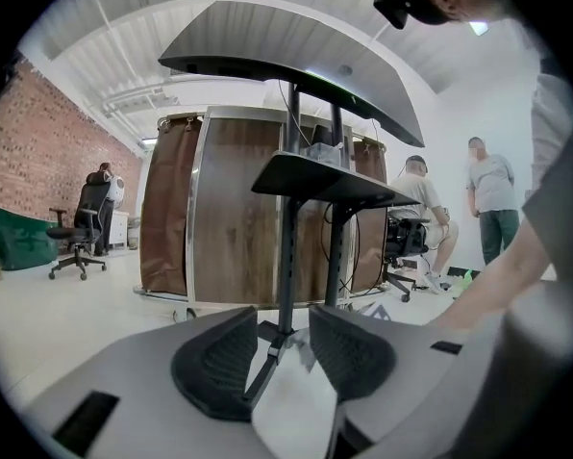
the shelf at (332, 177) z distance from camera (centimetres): 25
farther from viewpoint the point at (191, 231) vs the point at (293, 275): point at (191, 231)
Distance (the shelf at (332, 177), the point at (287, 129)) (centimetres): 37
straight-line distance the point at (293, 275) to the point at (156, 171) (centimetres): 78
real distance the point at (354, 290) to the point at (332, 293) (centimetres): 29
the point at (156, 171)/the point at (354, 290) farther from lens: point at (354, 290)
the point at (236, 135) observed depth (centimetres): 58
